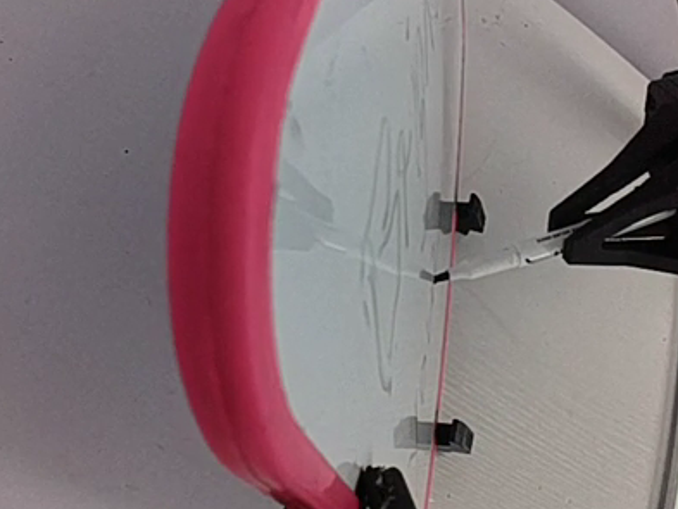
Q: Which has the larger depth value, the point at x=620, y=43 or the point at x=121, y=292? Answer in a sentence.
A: For the point at x=620, y=43 versus the point at x=121, y=292, the deeper object is the point at x=620, y=43.
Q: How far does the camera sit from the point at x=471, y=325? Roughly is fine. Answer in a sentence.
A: The depth of the point at x=471, y=325 is 38cm.
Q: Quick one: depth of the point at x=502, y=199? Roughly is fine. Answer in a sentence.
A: The point at x=502, y=199 sits 44cm from the camera.
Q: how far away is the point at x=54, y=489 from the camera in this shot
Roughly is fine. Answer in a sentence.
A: Looking through the camera, the point at x=54, y=489 is about 24cm away.
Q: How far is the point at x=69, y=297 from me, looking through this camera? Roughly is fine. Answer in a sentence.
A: Looking through the camera, the point at x=69, y=297 is about 29cm away.
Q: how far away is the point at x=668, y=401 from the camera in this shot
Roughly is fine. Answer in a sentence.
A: In camera coordinates, the point at x=668, y=401 has a depth of 43cm.
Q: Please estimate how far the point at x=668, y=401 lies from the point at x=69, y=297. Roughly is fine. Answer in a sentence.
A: In the real scene, the point at x=668, y=401 and the point at x=69, y=297 are separated by 45cm, point to point.
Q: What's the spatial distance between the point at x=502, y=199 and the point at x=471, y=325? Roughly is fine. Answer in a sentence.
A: Measured point to point, the point at x=502, y=199 and the point at x=471, y=325 are 12cm apart.
